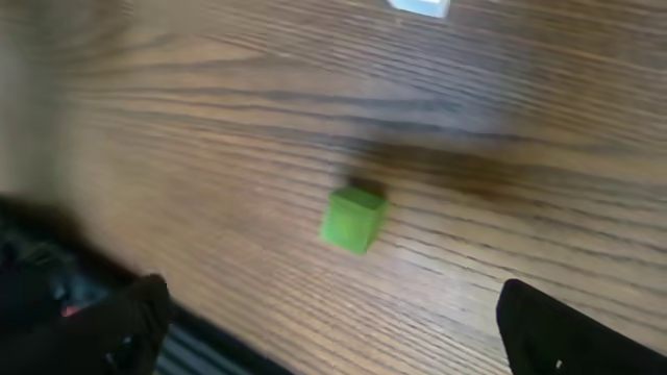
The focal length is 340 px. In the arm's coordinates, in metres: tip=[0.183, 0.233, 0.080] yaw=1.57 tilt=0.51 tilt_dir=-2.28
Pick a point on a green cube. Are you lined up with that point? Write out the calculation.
Green cube: at (352, 219)
Spot straight below the gripper: (404, 218)
Offset right in the picture ≈ -0.021 m
Offset up in the picture ≈ 0.003 m
Picture right, in the arm's axes = (cos(yaw), sin(yaw)) = (cos(1.57), sin(1.57)) = (0.001, 1.000)
Picture up, in the arm's axes = (-sin(yaw), cos(yaw)) = (-1.000, 0.001)
Move = offset right · picture right + offset up · picture up = -0.021 · (0.001, 1.000) + 0.003 · (-1.000, 0.001) = (-0.003, -0.021) m
Goal = tip + move = (0.183, 0.233) + (-0.003, -0.021) = (0.180, 0.212) m
Distance to move = √((-0.003)² + (-0.021)²) = 0.021 m
Lined up (within 0.02 m)? 0.021 ≥ 0.02, so no
